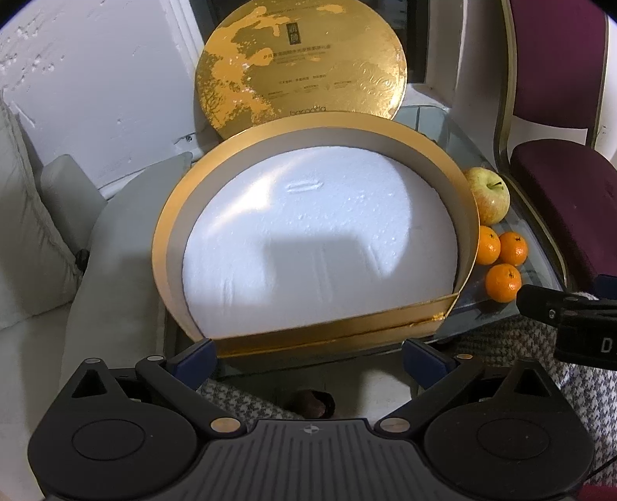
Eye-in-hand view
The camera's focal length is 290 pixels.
(1) If you stretched a string from point 420,247 straight to point 96,88, how long would it be? Measure in centimeters.
Solution: That's roughly 61.2 cm.
(2) What's the distance between point 346,231 and point 216,174? Measure in centimeters.
Solution: Best guess: 20.1 cm.
(3) closest to cam between point 420,247 and point 96,88?
Solution: Point 420,247 is closest.
(4) 68 cm — is point 118,85 closer than that to the camera? True or false?
Solution: true
